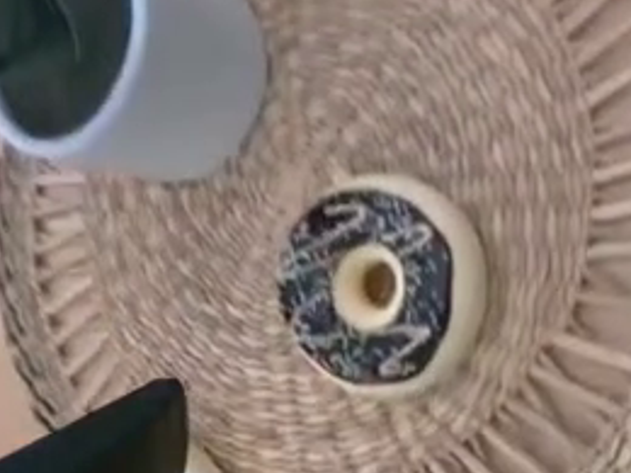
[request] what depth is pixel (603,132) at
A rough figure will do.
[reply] 0.28 metres
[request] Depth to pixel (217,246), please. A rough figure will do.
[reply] 0.36 metres
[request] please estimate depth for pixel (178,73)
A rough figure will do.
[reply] 0.31 metres
